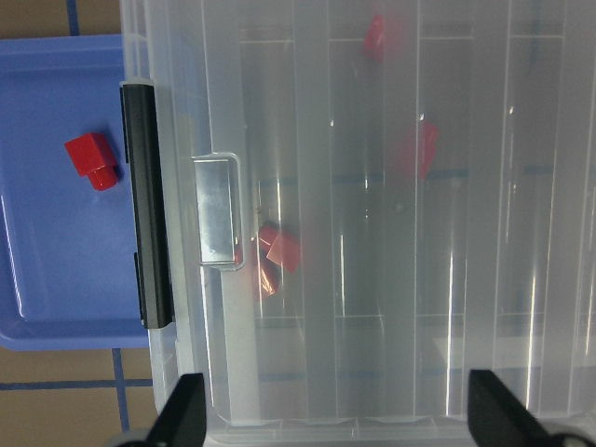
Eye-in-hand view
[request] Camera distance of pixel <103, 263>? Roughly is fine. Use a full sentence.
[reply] Measured from the camera, pixel <103, 263> is 492 mm away.
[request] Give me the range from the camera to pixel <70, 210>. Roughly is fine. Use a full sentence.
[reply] The distance from the camera to pixel <70, 210> is 482 mm.
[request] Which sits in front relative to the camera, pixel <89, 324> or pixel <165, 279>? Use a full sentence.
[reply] Of pixel <89, 324> and pixel <165, 279>, the shallower in depth is pixel <165, 279>.
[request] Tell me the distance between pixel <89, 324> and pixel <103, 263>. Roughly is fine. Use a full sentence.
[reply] The direct distance between pixel <89, 324> and pixel <103, 263> works out to 76 mm.
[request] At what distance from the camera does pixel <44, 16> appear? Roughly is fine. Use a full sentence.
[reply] Along the camera's viewing axis, pixel <44, 16> is 447 mm out.
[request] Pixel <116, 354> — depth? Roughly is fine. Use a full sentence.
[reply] In this image, the depth of pixel <116, 354> is roughly 513 mm.
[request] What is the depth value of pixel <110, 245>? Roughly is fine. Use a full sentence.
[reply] The camera's distance to pixel <110, 245> comes out to 488 mm.
